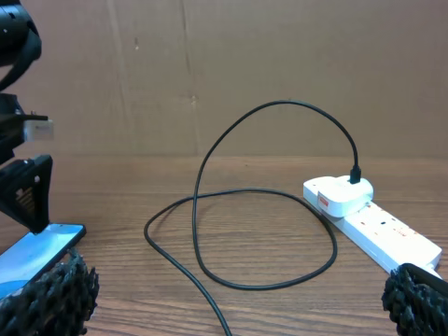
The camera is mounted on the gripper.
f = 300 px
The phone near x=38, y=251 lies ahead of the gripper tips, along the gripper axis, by two hundred twenty-four millimetres.
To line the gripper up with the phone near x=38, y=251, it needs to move two hundred sixty-four millimetres left.
